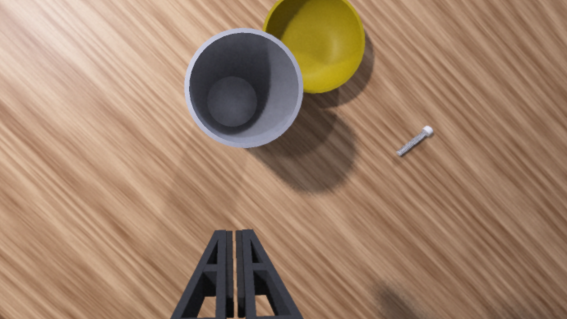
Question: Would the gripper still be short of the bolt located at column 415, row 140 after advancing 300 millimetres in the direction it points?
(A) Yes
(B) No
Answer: (B)

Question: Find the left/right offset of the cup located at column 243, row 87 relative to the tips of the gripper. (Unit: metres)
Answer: 0.013 metres to the right

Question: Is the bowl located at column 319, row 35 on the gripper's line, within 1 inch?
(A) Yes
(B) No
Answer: (B)

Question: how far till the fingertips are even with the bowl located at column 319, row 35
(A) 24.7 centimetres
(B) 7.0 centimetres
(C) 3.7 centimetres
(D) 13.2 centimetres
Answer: (A)

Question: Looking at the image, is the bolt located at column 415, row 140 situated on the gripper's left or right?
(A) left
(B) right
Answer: (B)

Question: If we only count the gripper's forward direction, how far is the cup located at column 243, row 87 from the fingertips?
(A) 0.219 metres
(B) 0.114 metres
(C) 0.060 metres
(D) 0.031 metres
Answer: (A)

